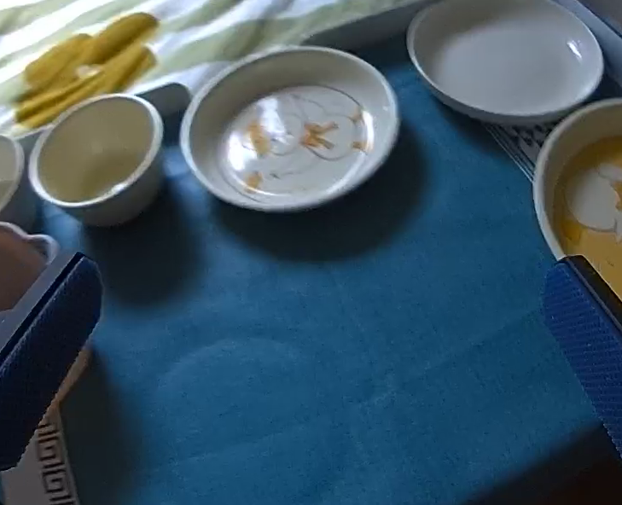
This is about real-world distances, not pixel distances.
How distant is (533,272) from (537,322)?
0.037m

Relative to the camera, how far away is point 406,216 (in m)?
0.374

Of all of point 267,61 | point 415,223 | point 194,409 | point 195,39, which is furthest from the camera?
point 195,39

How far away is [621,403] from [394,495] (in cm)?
22.9

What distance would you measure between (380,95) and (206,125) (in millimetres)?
144

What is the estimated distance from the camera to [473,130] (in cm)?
40.2

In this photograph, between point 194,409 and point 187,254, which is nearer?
point 194,409

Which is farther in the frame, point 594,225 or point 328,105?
point 328,105

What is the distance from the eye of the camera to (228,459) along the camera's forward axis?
0.304 metres

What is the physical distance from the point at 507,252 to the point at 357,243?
0.346ft

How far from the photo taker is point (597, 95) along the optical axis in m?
0.396

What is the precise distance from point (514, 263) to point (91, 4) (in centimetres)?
89.0

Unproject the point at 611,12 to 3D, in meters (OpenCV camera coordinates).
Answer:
(0.557, -0.405, 0.768)

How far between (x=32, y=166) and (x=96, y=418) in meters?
0.190

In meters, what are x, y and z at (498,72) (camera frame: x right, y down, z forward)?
(0.168, -0.154, 0.423)

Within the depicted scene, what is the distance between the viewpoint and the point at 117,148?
0.394m

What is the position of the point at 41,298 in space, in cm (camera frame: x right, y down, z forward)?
(-5.3, 1.2, 9.5)

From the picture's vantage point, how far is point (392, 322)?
336 millimetres

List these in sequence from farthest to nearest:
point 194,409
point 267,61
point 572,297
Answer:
point 267,61 > point 194,409 > point 572,297

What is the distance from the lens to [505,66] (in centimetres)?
42.3

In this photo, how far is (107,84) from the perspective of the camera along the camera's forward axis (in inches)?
28.69

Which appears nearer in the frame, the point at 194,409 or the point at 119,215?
the point at 194,409

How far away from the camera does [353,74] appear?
41.4 centimetres
